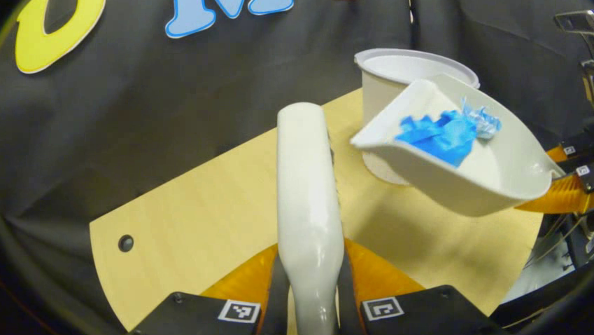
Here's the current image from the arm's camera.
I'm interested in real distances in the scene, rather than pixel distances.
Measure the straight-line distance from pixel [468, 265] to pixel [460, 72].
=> around 453 millimetres
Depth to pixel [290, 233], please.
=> around 120 millimetres
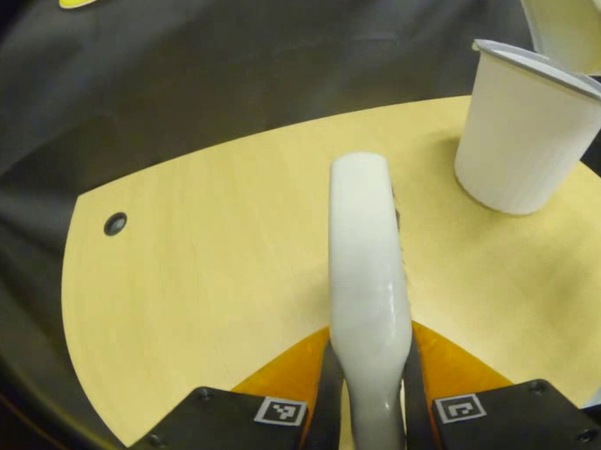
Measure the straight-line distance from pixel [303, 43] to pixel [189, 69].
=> around 225 millimetres
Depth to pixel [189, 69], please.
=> around 406 millimetres
